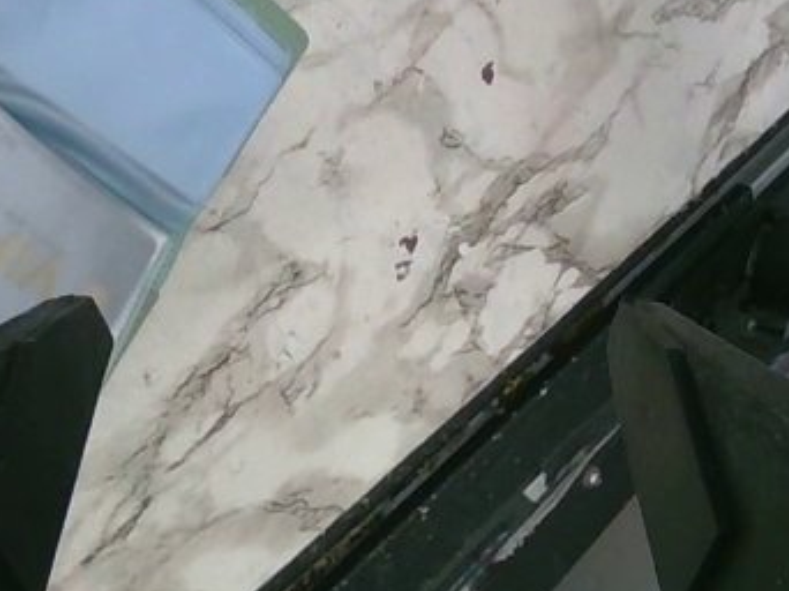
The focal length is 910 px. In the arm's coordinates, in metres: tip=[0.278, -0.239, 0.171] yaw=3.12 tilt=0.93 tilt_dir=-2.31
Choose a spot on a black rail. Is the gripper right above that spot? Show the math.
Black rail: at (573, 430)
Where the gripper would land: (36, 193)
Gap right in the image ≈ 0.281 m
Gap up in the image ≈ -0.173 m
Image right, in the arm's axes = (cos(yaw), sin(yaw)) = (cos(3.12), sin(3.12)) = (-1.000, 0.022)
Image up, in the arm's axes = (-sin(yaw), cos(yaw)) = (-0.022, -1.000)
Move = gap right · image right + gap up · image up = 0.281 · (-1.000, 0.022) + (-0.173) · (-0.022, -1.000) = (-0.277, 0.179) m
Goal = tip + move = (0.278, -0.239) + (-0.277, 0.179) = (0.001, -0.060) m
Length of the move = √((-0.277)² + 0.179²) = 0.330 m
Lined up (within 0.02 m)? 0.330 ≥ 0.02, so no
